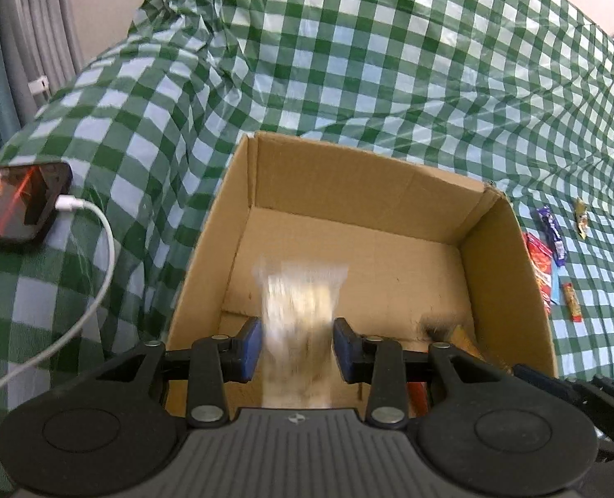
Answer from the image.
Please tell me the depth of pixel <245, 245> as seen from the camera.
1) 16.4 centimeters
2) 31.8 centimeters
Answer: 2
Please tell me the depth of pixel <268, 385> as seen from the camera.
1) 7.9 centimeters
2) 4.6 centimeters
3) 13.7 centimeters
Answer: 3
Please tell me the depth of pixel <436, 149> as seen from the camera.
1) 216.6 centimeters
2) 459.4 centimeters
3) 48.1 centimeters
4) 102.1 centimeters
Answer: 3
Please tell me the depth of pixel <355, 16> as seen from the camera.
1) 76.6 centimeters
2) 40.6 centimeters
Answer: 2
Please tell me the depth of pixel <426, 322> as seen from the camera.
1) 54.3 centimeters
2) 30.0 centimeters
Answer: 2
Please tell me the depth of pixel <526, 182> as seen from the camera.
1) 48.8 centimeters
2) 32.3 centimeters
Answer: 1
